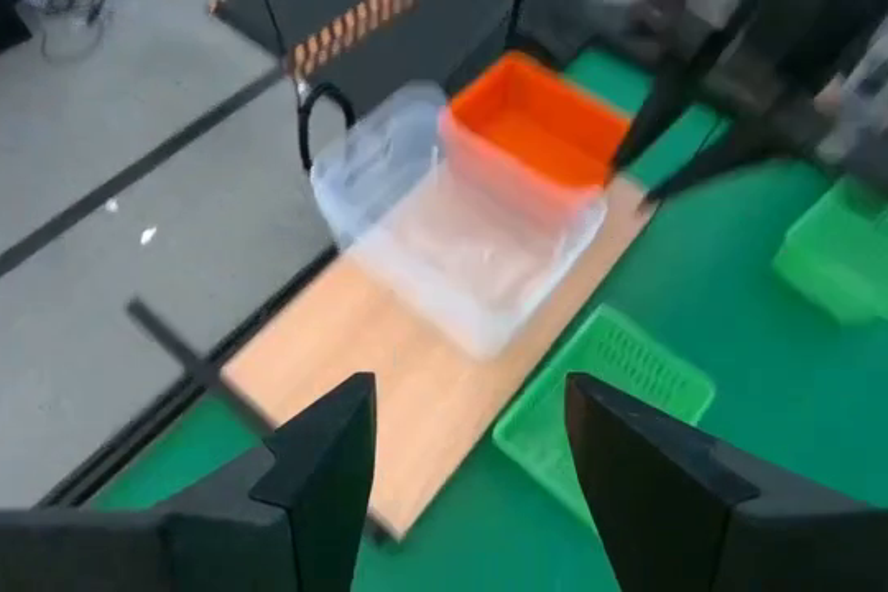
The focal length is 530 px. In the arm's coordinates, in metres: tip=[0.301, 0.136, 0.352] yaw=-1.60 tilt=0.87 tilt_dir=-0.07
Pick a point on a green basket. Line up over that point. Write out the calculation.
Green basket: pixel (610, 352)
Going straight down, the gripper lands at: (418, 551)
Gap right in the picture ≈ 0.169 m
Gap up in the picture ≈ 0.159 m
Picture right, in the arm's axes = (cos(yaw), sin(yaw)) = (cos(-1.60), sin(-1.60)) = (-0.029, -1.000)
Picture up, in the arm's axes = (-sin(yaw), cos(yaw)) = (1.000, -0.029)
Move = gap right × picture right + gap up × picture up = 0.169 × (-0.029, -1.000) + 0.159 × (1.000, -0.029) = (0.154, -0.174) m
Target = tip + move = (0.301, 0.136) + (0.154, -0.174) = (0.455, -0.038) m
Distance to move = √(0.154² + (-0.174)²) = 0.232 m
Lined up before the move (within 0.02 m)? 0.232 ≥ 0.02, so no
